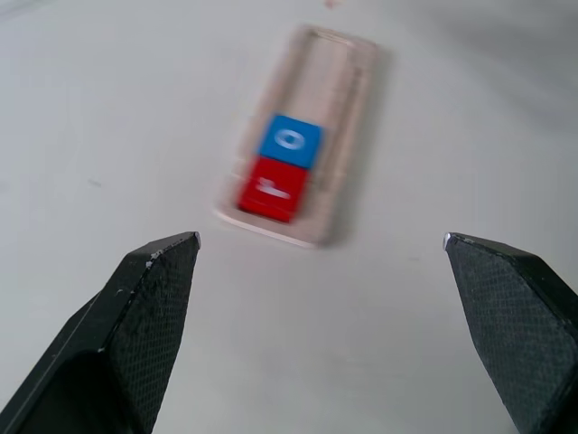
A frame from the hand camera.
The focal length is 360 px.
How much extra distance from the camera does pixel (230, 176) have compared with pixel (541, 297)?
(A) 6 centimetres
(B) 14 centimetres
(B) 14 centimetres
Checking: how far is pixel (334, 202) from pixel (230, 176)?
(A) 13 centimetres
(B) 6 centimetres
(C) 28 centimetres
(B) 6 centimetres
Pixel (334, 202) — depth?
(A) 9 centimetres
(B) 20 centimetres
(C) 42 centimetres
(B) 20 centimetres
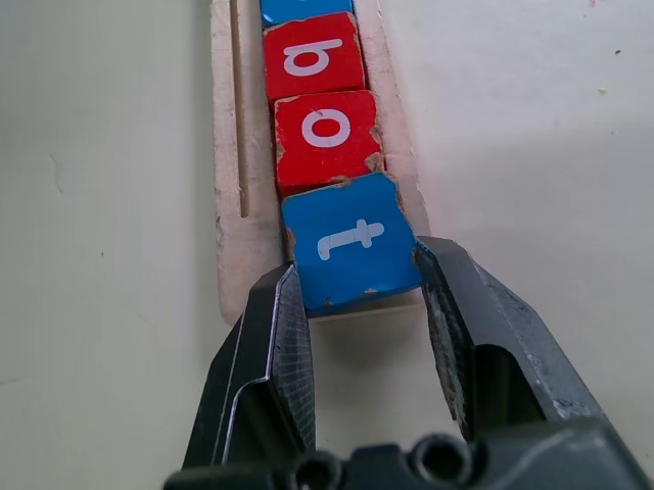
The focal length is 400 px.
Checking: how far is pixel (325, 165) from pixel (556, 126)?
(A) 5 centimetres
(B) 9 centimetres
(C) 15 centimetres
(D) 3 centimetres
(B) 9 centimetres
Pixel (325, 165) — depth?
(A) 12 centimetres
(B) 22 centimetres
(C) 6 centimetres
(A) 12 centimetres
